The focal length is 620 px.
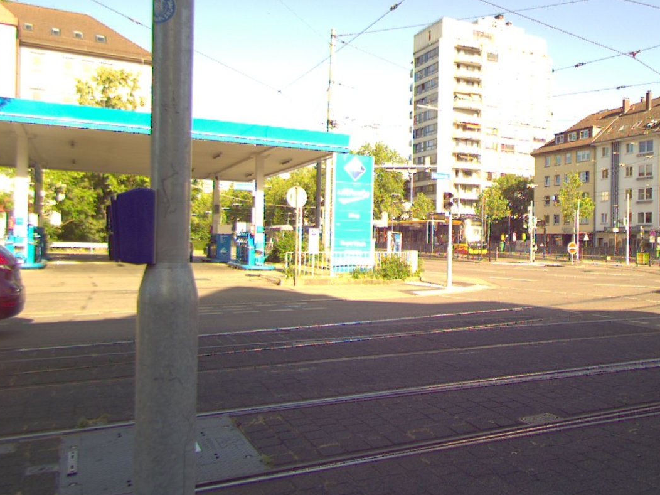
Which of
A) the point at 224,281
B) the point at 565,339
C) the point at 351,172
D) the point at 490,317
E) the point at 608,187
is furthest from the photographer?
the point at 608,187

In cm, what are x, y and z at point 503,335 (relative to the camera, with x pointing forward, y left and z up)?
(818, -236, -116)

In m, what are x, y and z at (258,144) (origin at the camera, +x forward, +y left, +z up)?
(25.29, 2.75, 3.91)

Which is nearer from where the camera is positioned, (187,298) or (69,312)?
(69,312)

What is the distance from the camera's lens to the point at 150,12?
5.36 feet

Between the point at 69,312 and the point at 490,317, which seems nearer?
the point at 490,317

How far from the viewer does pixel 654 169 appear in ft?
220

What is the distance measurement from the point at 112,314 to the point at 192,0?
35.0 ft

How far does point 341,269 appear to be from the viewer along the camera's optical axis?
18961 millimetres

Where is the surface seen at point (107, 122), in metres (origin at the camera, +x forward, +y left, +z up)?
(21.52, 7.06, 3.92)

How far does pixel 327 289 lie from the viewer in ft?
54.0

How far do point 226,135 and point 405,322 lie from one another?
14.7 meters

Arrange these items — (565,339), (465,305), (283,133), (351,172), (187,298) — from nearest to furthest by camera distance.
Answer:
(565,339) < (465,305) < (187,298) < (351,172) < (283,133)

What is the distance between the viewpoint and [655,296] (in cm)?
1367

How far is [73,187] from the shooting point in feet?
149

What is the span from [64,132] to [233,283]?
10721mm

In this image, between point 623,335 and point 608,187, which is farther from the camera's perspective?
point 608,187

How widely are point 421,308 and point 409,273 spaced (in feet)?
29.1

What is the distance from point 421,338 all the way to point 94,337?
422cm

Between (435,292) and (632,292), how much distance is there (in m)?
5.10

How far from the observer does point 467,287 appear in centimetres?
1777

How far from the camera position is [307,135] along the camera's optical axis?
23.9 m

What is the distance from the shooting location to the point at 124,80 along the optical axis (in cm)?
5495
